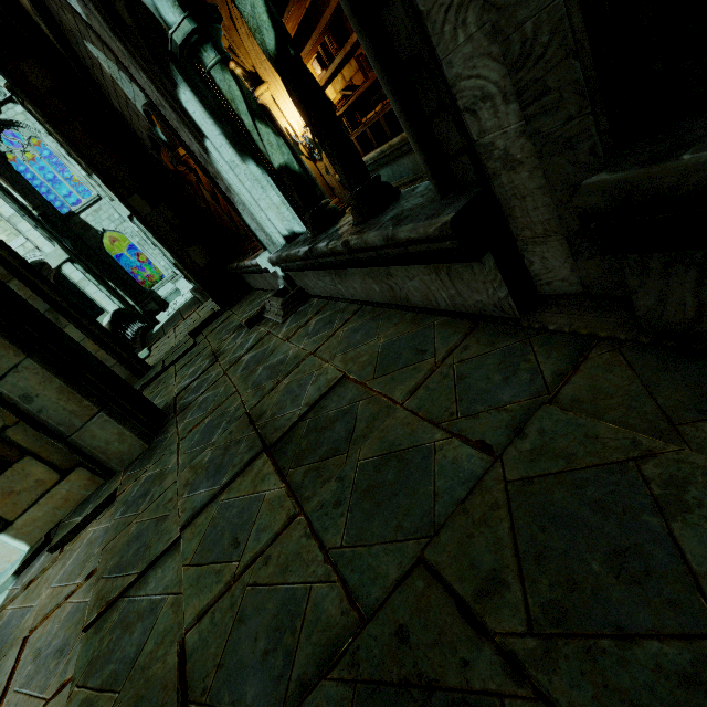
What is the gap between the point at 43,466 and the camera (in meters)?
3.95

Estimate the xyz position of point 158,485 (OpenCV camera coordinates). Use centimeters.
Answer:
(-181, 122, 328)

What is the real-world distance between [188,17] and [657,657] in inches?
163

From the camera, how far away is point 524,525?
117 centimetres

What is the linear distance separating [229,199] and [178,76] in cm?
147

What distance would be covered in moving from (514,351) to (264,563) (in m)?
1.71

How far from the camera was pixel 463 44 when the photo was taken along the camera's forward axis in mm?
1267

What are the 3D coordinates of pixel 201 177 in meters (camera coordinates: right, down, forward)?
(-2.43, -2.82, 5.65)

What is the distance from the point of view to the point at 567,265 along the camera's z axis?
5.30 feet

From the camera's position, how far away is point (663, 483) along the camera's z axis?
1037 mm

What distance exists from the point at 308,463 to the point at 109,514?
274 cm

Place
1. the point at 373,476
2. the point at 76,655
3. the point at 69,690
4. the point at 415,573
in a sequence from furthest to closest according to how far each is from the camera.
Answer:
the point at 76,655 > the point at 69,690 > the point at 373,476 > the point at 415,573

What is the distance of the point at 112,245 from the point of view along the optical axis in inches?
1170

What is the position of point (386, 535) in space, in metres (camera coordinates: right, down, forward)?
(0.14, 0.77, 1.49)

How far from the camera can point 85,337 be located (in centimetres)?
731

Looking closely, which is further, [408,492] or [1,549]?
[1,549]

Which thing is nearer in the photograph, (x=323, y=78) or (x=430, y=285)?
(x=430, y=285)

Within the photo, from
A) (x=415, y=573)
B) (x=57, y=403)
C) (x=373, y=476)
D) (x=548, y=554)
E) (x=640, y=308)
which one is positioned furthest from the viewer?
(x=57, y=403)

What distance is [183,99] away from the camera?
3.61 meters

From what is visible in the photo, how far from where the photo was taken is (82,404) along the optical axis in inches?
153

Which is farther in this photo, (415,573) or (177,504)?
(177,504)

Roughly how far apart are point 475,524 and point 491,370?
0.87 meters

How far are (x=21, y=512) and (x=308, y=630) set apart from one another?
438 cm
